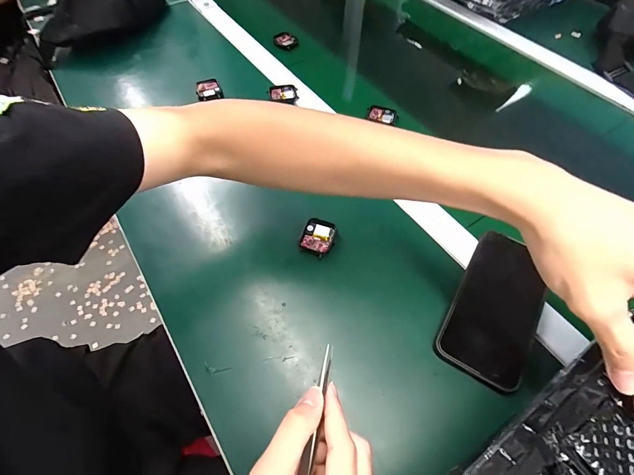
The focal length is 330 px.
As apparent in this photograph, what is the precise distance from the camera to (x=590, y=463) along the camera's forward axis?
200 millimetres

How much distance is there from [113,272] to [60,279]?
0.630 feet

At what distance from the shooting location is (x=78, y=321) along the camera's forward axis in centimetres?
109.5

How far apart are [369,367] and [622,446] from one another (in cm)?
17.8

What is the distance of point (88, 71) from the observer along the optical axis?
0.622 m

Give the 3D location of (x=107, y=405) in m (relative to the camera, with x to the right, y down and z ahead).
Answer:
(-0.268, 0.214, 0.426)

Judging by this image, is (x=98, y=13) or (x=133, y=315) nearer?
(x=98, y=13)

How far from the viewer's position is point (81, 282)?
1.190 meters

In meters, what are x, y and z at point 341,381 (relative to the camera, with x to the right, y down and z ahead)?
(0.023, 0.135, 0.314)

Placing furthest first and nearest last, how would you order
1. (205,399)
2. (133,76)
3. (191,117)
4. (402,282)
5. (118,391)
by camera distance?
(133,76) > (118,391) > (402,282) > (205,399) > (191,117)

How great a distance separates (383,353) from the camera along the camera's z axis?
0.322 metres

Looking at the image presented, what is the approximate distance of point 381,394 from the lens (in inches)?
12.10

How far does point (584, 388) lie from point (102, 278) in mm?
1349

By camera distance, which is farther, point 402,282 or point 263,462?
point 402,282

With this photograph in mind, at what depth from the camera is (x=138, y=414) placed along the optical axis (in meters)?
0.437

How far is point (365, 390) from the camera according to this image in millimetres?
310

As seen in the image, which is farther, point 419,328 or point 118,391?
point 118,391

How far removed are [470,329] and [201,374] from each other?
0.261 meters

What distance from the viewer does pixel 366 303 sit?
34.6cm

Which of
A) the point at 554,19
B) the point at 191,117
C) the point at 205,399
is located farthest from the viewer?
the point at 554,19

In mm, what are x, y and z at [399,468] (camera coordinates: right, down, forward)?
(68, 191, 276)

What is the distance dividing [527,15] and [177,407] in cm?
97.6

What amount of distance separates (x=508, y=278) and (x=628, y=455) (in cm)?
17.5
